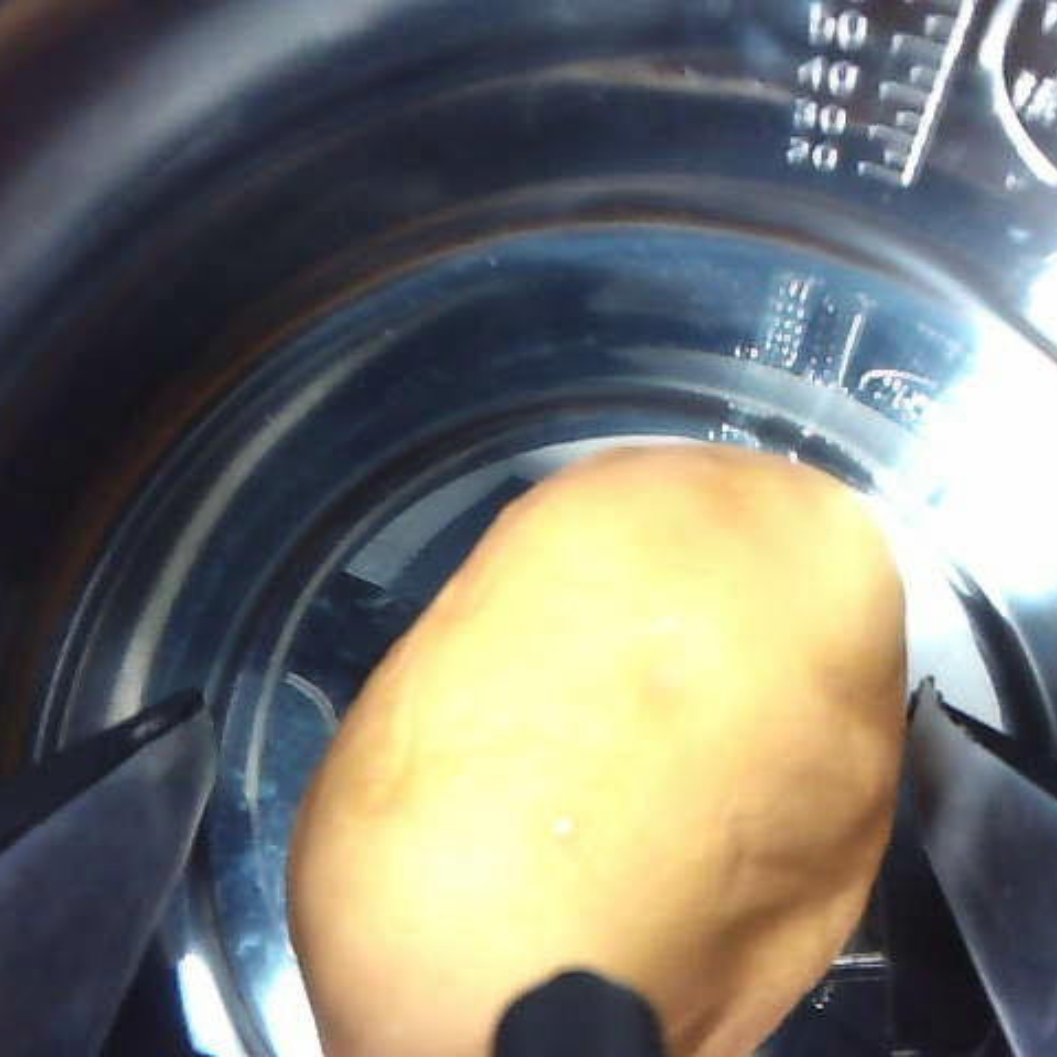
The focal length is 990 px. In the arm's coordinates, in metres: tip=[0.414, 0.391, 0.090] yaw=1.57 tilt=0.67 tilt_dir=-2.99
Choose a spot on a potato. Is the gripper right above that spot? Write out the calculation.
Potato: pixel (611, 749)
Going straight down, the gripper lands at: (560, 717)
Error right in the image ≈ 0.009 m
Error up in the image ≈ -0.007 m
Image right, in the arm's axes = (cos(yaw), sin(yaw)) = (cos(1.57), sin(1.57)) = (0.001, 1.000)
Image up, in the arm's axes = (-sin(yaw), cos(yaw)) = (-1.000, 0.001)
Move = error right · image right + error up · image up = 0.009 · (0.001, 1.000) + (-0.007) · (-1.000, 0.001) = (0.007, 0.009) m
Target = tip + move = (0.414, 0.391) + (0.007, 0.009) = (0.421, 0.400) m
Distance to move = √(0.007² + 0.009²) = 0.011 m
Lined up (within 0.02 m)? 0.011 < 0.02, so yes
